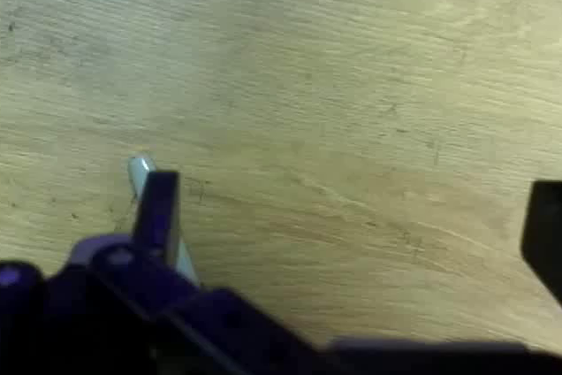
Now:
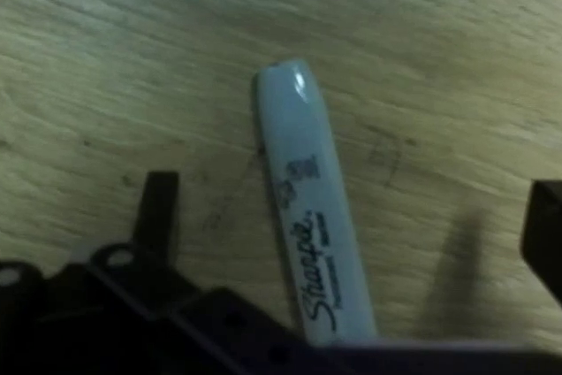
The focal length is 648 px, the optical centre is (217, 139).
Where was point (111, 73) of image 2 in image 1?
[60, 168]
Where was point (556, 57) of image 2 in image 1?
[272, 134]
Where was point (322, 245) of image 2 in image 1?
hidden
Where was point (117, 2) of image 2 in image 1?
[59, 135]
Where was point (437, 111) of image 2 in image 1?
[218, 167]
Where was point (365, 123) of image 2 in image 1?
[184, 176]
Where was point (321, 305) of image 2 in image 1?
hidden
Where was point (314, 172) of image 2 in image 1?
hidden
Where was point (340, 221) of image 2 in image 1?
hidden
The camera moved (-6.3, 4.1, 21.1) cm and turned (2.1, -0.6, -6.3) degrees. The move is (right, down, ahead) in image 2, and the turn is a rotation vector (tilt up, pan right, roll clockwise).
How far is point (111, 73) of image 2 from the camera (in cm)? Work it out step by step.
In image 1: (60, 168)
Lens distortion: small
Without the rotation = (60, 168) rotated by (-2.1, 0.6, 6.3) degrees = (63, 175)
Disparity in y = 175 − 73 = 102 px
Pixels from centre = 175 − 139 = 36 px
Depth = (focal length × move down − pixels from centre × move ahead) / disparity = (648 × 4.1 − 36 × 21.1) / 102 = (2656.8 − 759.6) / 102 = 1897.2 / 102 = 18.6 cm
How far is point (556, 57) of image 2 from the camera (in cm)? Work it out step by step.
In image 1: (272, 134)
Lens distortion: small
Without the rotation = (272, 134) rotated by (-2.1, 0.6, 6.3) degrees = (278, 164)
Disparity in x = 278 − 556 = -278 px
Pixels from centre = 278 − 217 = 61 px
Depth = (focal length × move right − pixels from centre × move ahead) / disparity = (648 × (-6.3) − 61 × 21.1) / (-278) = (-4082.4 − 1287.1) / (-278) = -5369.5 / (-278) = 19.3 cm
